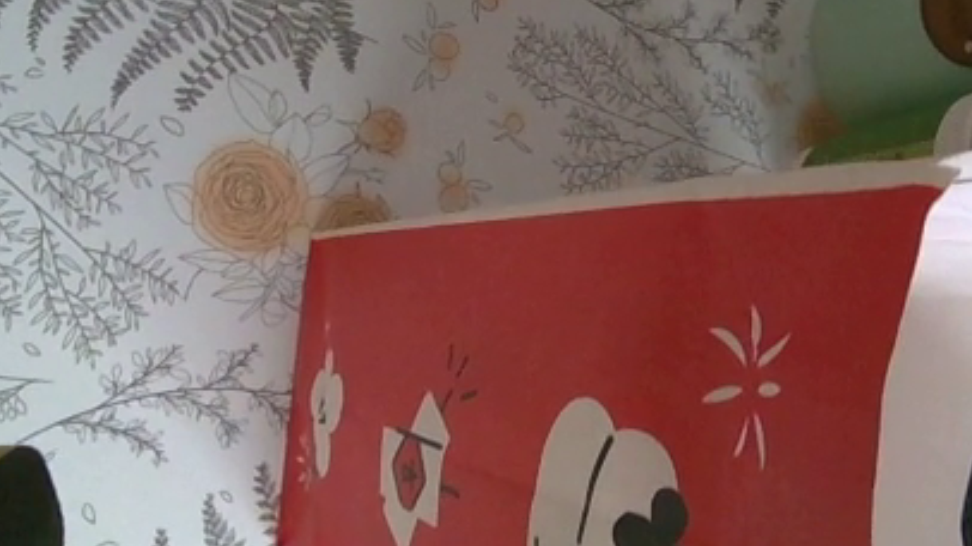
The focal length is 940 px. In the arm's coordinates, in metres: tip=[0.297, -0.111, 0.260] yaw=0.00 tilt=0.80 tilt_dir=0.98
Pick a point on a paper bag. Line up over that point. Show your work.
Paper bag: at (582, 456)
Spot straight below the gripper: (133, 378)
Gap right in the image ≈ 0.046 m
Gap up in the image ≈ -0.007 m
Image right, in the arm's axes = (cos(yaw), sin(yaw)) = (cos(0.00), sin(0.00)) = (1.000, 0.000)
Image up, in the arm's axes = (-sin(yaw), cos(yaw)) = (0.000, 1.000)
Move = gap right × image right + gap up × image up = 0.046 × (1.000, 0.000) + (-0.007) × (0.000, 1.000) = (0.046, -0.007) m
New position = tip + move = (0.297, -0.111) + (0.046, -0.007) = (0.343, -0.118) m
Distance to move = √(0.046² + (-0.007)²) = 0.047 m
Lined up to begin with (within 0.02 m)? 0.047 ≥ 0.02, so no
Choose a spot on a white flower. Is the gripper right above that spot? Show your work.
White flower: at (326, 396)
Spot straight below the gripper: (133, 378)
Gap right in the image ≈ 0.051 m
Gap up in the image ≈ -0.006 m
Image right, in the arm's axes = (cos(yaw), sin(yaw)) = (cos(0.00), sin(0.00)) = (1.000, 0.000)
Image up, in the arm's axes = (-sin(yaw), cos(yaw)) = (0.000, 1.000)
Move = gap right × image right + gap up × image up = 0.051 × (1.000, 0.000) + (-0.006) × (0.000, 1.000) = (0.051, -0.006) m
New position = tip + move = (0.297, -0.111) + (0.051, -0.006) = (0.348, -0.117) m
Distance to move = √(0.051² + (-0.006)²) = 0.051 m
Lined up (within 0.02 m)? 0.051 ≥ 0.02, so no
